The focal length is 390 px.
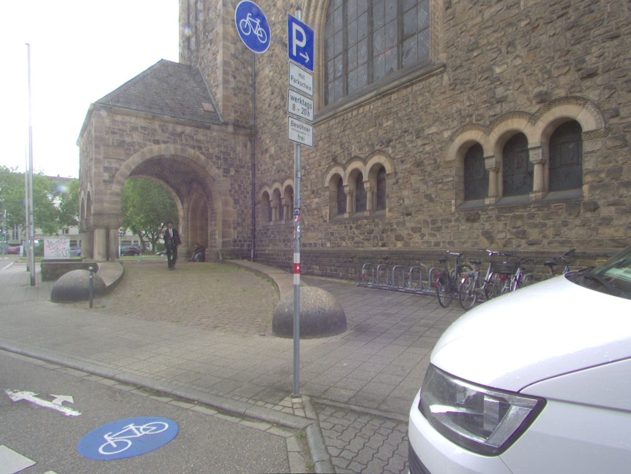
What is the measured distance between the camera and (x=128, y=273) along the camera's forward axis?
13847mm

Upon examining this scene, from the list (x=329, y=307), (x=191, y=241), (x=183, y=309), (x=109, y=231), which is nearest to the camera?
(x=329, y=307)

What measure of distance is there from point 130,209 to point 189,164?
53440 mm

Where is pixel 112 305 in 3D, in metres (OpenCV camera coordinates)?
(-4.90, 1.58, 9.14)

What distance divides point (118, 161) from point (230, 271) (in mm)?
6418

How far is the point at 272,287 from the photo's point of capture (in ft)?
37.0

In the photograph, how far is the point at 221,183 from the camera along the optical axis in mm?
18347

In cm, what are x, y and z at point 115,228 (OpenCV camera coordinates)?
(-825, -33, 1568)

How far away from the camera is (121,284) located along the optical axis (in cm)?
1165

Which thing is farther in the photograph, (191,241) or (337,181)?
(191,241)

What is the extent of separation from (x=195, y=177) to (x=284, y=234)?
6.44 m

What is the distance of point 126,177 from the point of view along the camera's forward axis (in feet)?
52.2

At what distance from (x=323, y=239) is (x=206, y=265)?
586cm

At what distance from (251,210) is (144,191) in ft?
173

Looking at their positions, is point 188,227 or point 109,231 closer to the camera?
point 109,231

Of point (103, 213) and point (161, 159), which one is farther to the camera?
point (161, 159)

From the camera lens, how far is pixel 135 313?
26.8 feet

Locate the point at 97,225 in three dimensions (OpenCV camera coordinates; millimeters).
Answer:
(-8769, -445, 15271)

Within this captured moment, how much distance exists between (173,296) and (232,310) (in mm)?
2598

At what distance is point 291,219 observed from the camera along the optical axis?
1730 cm

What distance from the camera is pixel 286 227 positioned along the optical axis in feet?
55.5

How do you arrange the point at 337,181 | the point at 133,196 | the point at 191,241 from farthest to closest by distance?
the point at 133,196 > the point at 191,241 > the point at 337,181

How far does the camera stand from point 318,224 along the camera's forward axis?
1500cm
